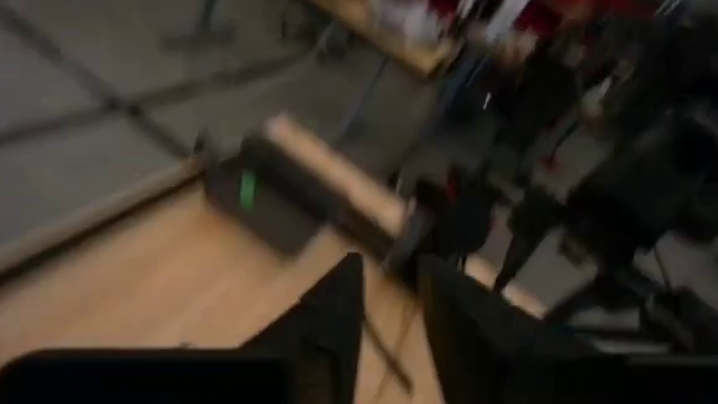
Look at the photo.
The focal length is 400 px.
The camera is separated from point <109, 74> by 204.6 centimetres.
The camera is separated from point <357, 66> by 367.0 centimetres.
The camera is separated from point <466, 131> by 325.0 centimetres.
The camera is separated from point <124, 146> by 175.8 centimetres.
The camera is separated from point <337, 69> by 346.6 centimetres.
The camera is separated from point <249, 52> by 292.7 centimetres.
